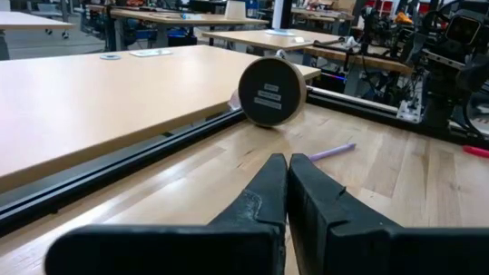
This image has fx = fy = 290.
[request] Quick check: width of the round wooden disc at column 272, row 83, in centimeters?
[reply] I'd estimate 14.1 centimeters.
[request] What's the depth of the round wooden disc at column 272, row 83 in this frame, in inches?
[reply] Maybe 23.1 inches.
